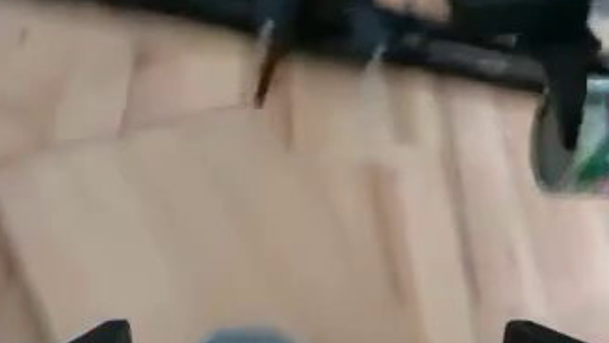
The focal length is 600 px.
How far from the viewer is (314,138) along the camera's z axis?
1.694 feet

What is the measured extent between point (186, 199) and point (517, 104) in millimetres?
398

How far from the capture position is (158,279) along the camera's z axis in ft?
1.10

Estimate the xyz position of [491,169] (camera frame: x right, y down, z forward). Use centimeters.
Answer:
(16.9, 0.0, 55.9)

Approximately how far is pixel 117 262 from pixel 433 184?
0.954 ft

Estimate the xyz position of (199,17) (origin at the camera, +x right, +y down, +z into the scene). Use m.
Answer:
(-0.096, -0.139, 0.558)

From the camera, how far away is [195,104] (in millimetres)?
501

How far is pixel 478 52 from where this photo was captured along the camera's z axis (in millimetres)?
641

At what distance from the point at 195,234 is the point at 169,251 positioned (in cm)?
2.1

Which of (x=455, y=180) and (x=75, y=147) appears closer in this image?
(x=75, y=147)

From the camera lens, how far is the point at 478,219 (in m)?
0.51

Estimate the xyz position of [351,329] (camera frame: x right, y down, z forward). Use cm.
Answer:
(2.8, 9.5, 35.2)

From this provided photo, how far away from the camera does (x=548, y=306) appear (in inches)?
18.74

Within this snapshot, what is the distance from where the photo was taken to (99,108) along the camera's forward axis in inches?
18.37

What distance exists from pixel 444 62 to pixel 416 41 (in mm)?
34

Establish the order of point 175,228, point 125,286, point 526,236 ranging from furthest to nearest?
1. point 526,236
2. point 175,228
3. point 125,286

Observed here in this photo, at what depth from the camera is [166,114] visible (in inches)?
19.04

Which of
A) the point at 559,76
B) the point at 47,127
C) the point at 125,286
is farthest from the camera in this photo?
the point at 47,127

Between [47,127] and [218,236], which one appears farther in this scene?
[47,127]

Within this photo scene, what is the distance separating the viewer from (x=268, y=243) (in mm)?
374

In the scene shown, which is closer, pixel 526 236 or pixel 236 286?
pixel 236 286

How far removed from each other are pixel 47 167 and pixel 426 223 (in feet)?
0.96

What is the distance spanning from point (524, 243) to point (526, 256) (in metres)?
0.01
